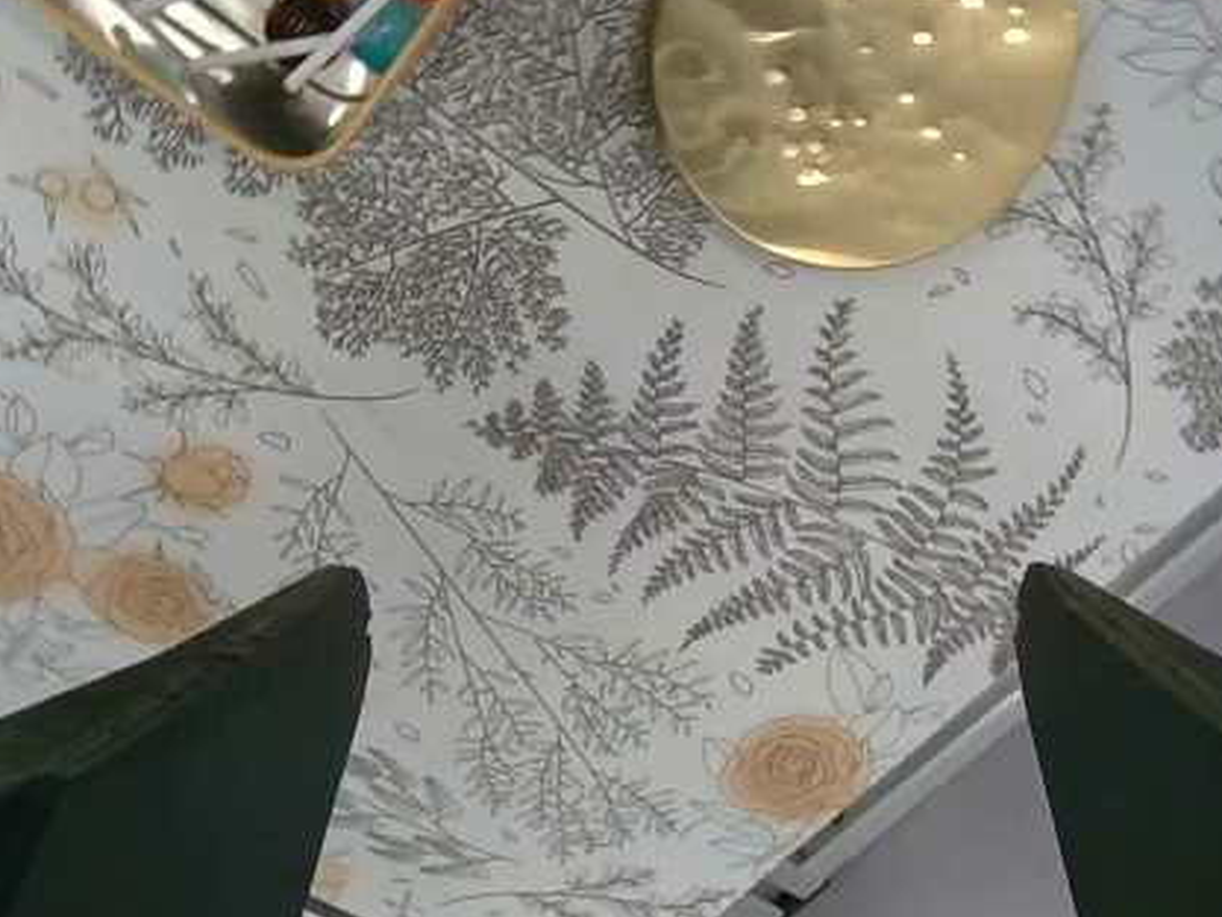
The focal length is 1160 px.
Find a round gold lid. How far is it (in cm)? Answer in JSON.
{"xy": [862, 4], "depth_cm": 21.5}
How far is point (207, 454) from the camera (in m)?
0.263
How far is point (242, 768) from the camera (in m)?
0.108
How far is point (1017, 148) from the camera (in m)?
0.229
